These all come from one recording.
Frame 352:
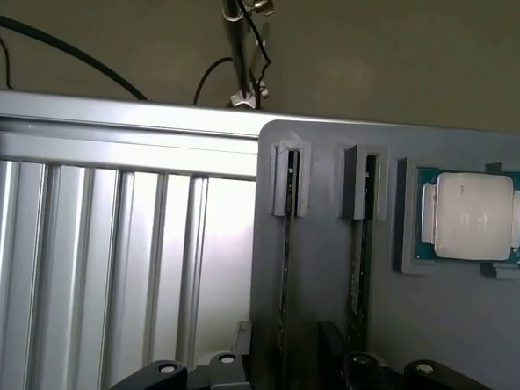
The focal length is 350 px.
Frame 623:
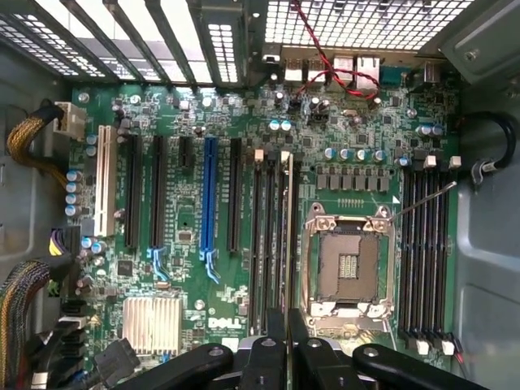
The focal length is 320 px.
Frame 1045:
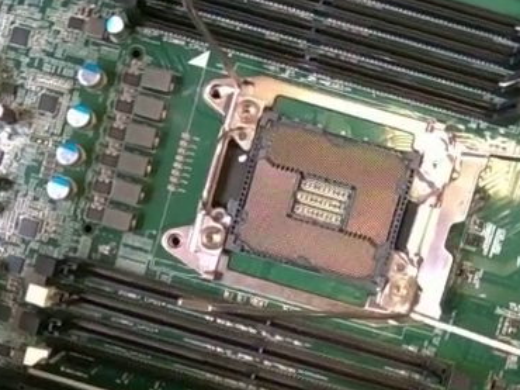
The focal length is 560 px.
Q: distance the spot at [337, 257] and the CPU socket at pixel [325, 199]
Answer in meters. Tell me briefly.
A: approx 0.021 meters
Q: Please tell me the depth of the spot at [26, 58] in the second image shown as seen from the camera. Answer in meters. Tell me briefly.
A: Estimated at 0.215 meters.
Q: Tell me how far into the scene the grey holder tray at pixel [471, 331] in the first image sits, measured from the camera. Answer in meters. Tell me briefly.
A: 0.178 meters from the camera.
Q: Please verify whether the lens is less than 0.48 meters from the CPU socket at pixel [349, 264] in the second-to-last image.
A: Yes
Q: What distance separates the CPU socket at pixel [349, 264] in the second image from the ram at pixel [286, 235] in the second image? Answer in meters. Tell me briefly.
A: Looks like 0.058 meters.
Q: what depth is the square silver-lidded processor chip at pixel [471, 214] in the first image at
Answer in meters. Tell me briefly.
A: That's 0.166 meters.
